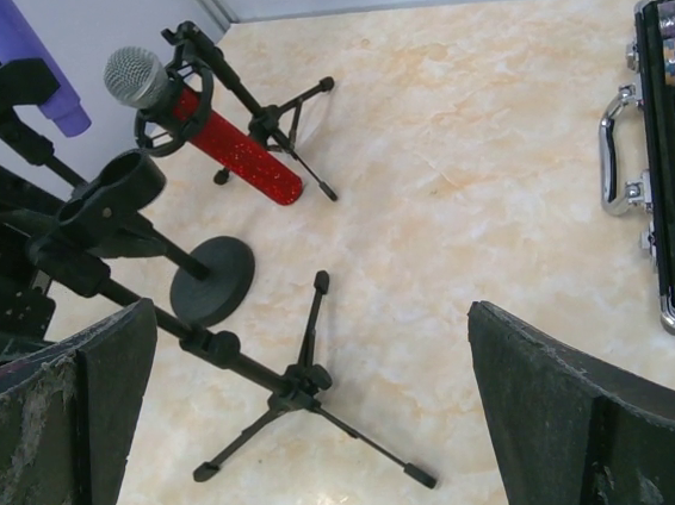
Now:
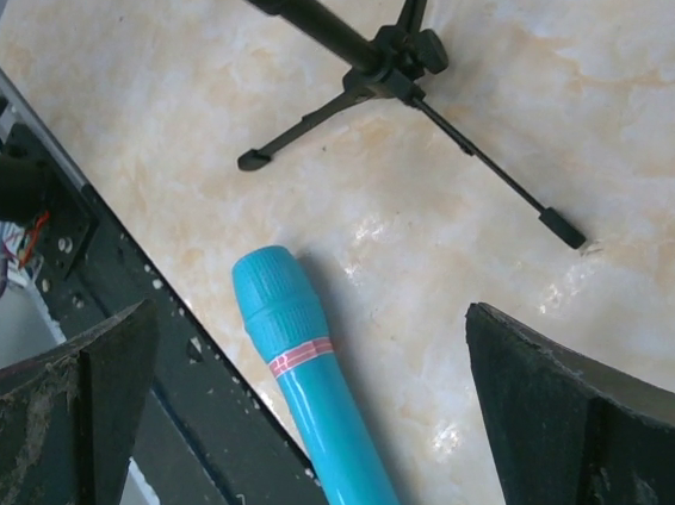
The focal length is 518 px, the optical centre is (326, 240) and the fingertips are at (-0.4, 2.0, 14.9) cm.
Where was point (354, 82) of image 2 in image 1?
[275, 402]
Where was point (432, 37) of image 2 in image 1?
[320, 368]
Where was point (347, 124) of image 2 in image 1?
[276, 442]
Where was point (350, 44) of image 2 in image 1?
[270, 379]
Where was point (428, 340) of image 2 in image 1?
out of view
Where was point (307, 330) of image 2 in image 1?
out of view
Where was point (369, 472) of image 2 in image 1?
out of view
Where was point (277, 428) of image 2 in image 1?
out of view
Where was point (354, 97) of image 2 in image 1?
[276, 411]
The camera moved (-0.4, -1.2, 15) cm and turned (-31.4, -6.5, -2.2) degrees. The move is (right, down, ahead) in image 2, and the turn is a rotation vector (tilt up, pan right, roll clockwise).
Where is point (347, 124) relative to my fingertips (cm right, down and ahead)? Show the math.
In image 1: (276, 442)
Lens distortion: small, but the parallax is too slight for a reliable depth
Depth ≈ 31.4 cm
Right of the camera = (x - centre x) * depth / focal length = (347 - 326) * 31.4 / 518 = 1.3 cm
Down from the camera = (y - centre y) * depth / focal length = (124 - 240) * 31.4 / 518 = -7.0 cm
Offset = (right, down, depth) - fingertips = (1.3, -7.0, 31.4) - (-0.4, 2.0, 14.9) = (1.7, -9.0, 16.5) cm
Between the fingers? no
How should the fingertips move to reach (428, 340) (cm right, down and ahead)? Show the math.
In image 1: out of view, so can't triangulate
Depth ≈ 27.1 cm
Right of the camera = (x - centre x) * depth / focal length = (428 - 326) * 27.1 / 518 = 5.3 cm
Down from the camera = (y - centre y) * depth / focal length = (340 - 240) * 27.1 / 518 = 5.2 cm
Offset = (right, down, depth) - fingertips = (5.3, 5.2, 27.1) - (-0.4, 2.0, 14.9) = (5.7, 3.2, 12.2) cm
Between the fingers? no
